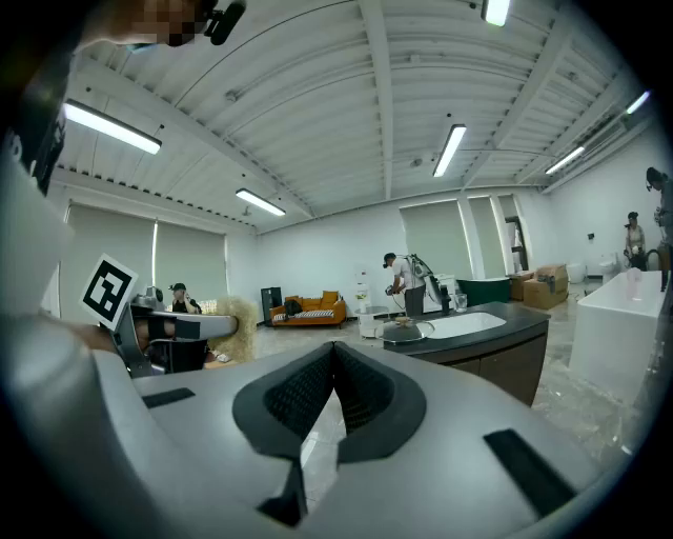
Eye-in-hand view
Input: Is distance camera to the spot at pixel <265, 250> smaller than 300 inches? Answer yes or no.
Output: yes
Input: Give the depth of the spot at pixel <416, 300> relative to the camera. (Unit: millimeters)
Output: approximately 2103 millimeters
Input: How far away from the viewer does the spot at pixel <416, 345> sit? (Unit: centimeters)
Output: approximately 57.4 centimeters
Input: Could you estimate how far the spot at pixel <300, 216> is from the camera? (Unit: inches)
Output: approximately 160.5 inches
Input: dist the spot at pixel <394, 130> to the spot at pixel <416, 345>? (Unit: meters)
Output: approximately 2.489 meters
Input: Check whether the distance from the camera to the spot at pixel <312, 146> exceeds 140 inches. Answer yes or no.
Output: no
